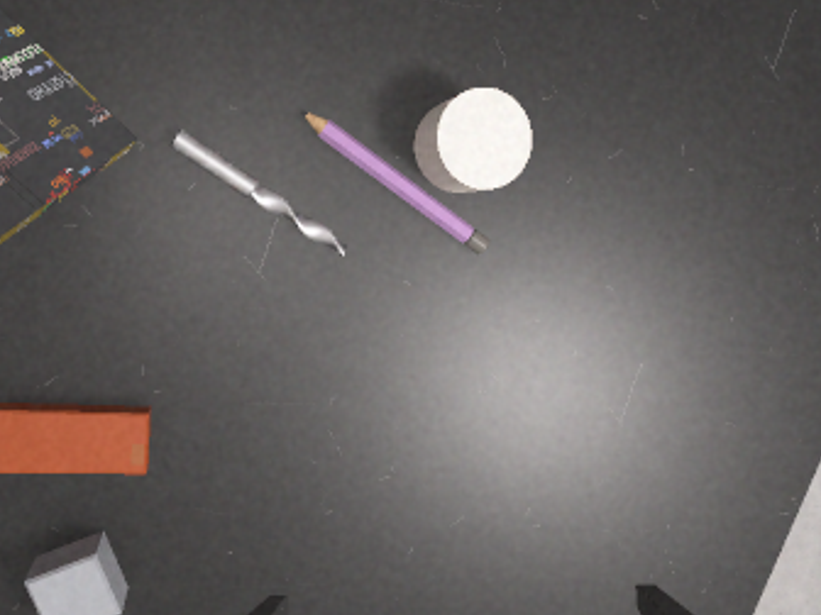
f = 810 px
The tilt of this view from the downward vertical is 15 degrees.
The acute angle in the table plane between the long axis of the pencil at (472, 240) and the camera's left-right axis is 35 degrees.
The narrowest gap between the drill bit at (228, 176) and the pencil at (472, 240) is 2.6 cm.
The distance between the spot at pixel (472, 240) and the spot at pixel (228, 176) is 9.5 cm.
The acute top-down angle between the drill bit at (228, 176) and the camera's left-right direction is 34 degrees.
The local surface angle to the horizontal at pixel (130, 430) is 0 degrees.
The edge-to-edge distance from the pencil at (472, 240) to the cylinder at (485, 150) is 0.5 cm.
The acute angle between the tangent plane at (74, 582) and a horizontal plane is 1 degree.
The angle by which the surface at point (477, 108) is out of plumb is 90 degrees.
